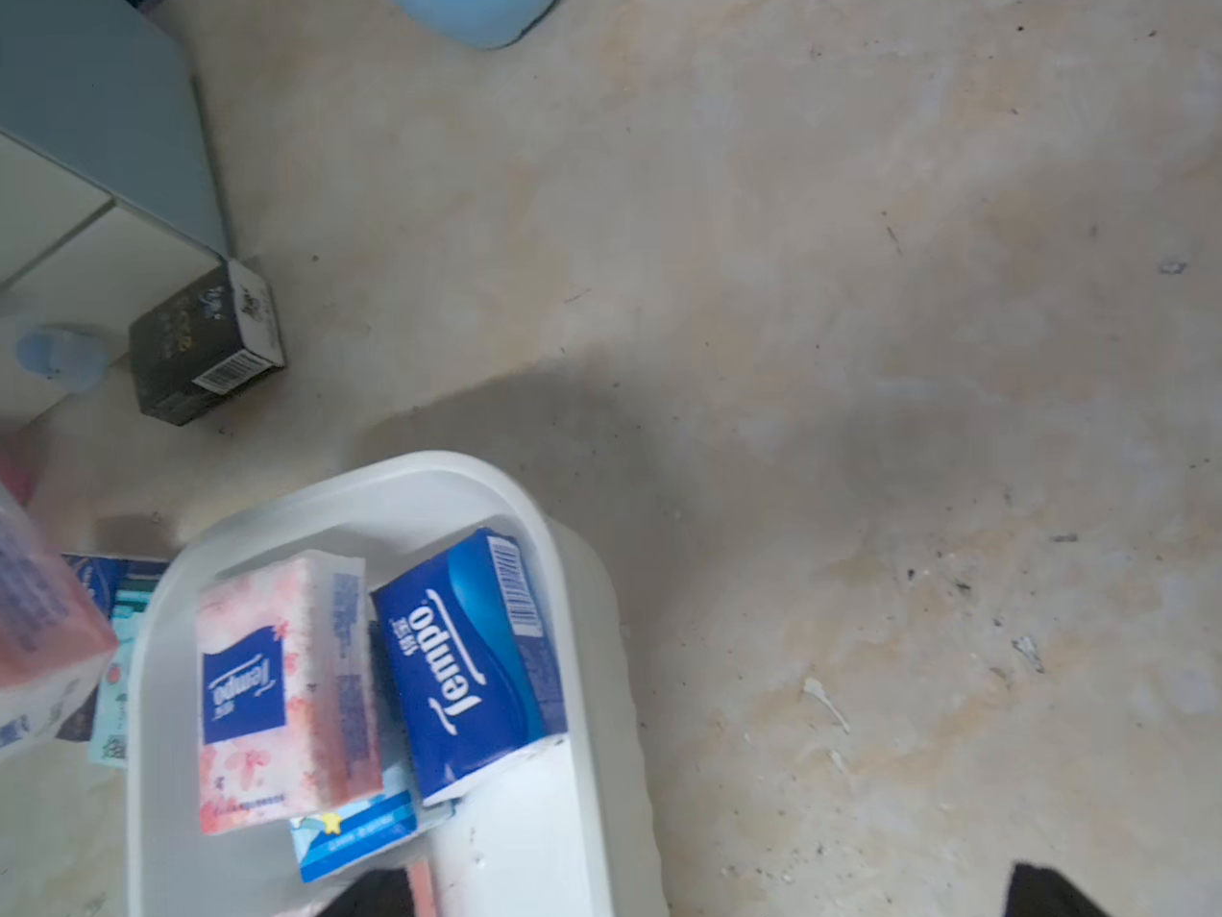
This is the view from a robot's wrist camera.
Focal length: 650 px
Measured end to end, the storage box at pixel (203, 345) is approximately 71 millimetres.
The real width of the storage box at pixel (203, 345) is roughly 50 millimetres.
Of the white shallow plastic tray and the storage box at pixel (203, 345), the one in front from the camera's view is the white shallow plastic tray.
